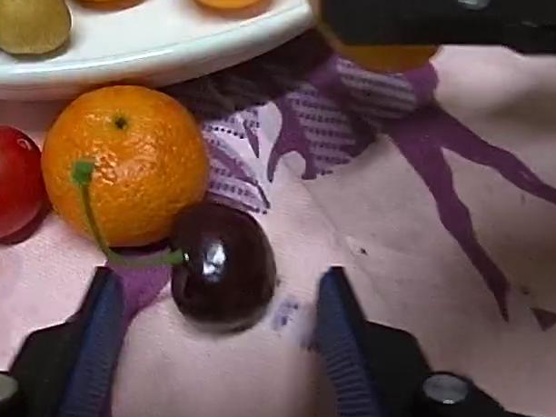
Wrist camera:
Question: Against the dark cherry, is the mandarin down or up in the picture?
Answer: up

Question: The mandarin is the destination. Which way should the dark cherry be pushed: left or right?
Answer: left

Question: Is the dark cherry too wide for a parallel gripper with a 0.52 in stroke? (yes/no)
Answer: Yes.

